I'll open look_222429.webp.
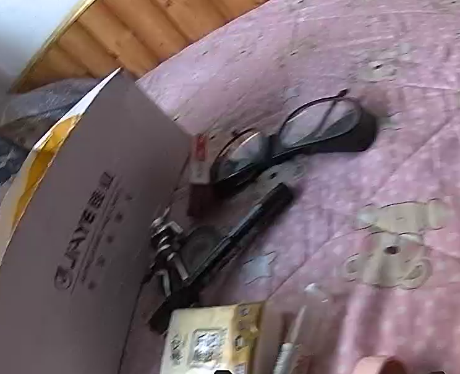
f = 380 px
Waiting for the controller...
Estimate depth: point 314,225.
235 millimeters

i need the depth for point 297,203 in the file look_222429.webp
258 millimeters

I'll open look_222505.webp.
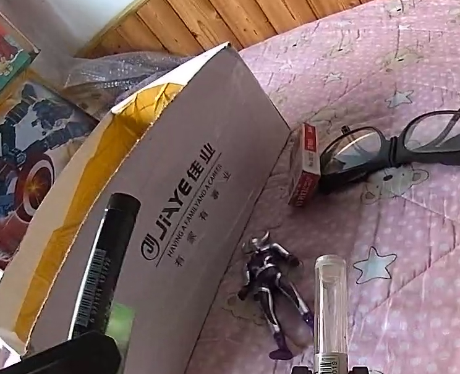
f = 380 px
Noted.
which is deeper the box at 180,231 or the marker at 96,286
The box

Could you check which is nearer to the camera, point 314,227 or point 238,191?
Point 314,227

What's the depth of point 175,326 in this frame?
263 millimeters

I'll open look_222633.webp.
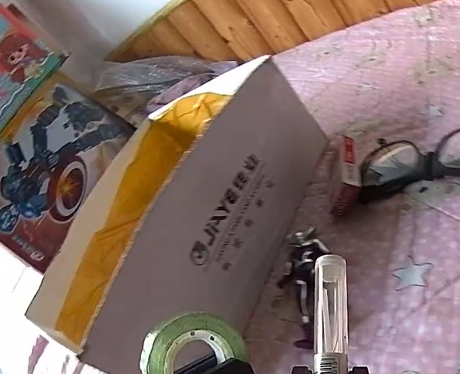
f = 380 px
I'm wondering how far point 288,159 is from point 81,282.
278 millimeters

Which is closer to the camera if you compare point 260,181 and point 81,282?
Point 260,181

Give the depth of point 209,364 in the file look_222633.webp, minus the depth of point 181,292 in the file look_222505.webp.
-115 millimeters

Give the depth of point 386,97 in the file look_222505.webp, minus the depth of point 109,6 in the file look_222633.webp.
-543 millimeters

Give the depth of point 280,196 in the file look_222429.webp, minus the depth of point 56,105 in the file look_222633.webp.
-685 millimeters

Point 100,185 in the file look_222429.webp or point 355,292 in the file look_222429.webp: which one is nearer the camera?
Point 355,292 in the file look_222429.webp

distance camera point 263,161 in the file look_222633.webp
329 millimeters

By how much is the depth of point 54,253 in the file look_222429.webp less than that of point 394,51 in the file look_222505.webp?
137 millimeters

